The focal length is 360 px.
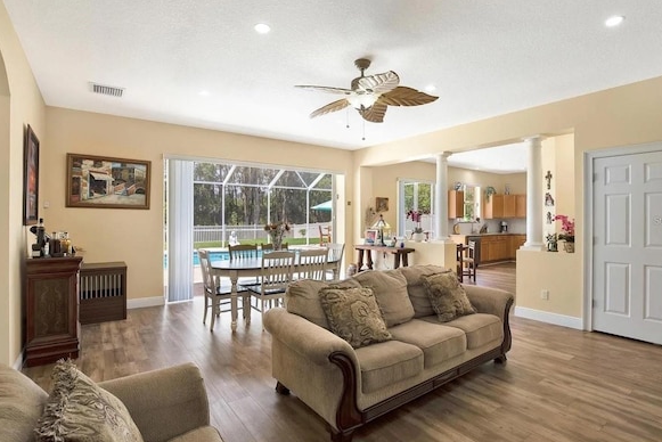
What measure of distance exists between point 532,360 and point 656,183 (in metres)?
2.35

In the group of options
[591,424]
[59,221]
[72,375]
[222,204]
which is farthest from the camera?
[222,204]

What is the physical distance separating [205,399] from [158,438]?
0.23 metres

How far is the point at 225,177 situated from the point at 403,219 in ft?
15.1

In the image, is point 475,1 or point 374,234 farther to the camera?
point 374,234

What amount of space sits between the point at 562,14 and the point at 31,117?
4.93m

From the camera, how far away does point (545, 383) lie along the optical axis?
297cm

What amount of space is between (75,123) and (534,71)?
574 centimetres

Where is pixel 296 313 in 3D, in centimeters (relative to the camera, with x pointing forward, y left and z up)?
(265, 25, -68)

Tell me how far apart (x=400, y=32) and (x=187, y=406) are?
2919 mm

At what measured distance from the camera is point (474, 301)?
3565mm

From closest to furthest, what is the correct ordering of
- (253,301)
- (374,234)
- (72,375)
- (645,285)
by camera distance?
(72,375)
(645,285)
(253,301)
(374,234)

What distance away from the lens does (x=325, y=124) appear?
572cm

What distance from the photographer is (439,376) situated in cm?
271

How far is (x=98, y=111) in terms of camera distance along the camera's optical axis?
506 cm

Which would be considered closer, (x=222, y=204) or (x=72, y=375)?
(x=72, y=375)

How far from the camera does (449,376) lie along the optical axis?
9.24ft

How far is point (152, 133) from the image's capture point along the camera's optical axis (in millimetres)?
5538

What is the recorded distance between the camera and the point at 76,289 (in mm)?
3654

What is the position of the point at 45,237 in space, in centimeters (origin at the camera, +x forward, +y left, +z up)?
(372, 293, -17)

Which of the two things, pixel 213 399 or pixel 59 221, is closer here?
pixel 213 399

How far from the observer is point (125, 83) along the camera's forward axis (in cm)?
404

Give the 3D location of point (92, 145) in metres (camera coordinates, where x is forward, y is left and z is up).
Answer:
(5.10, 3.34, 1.06)
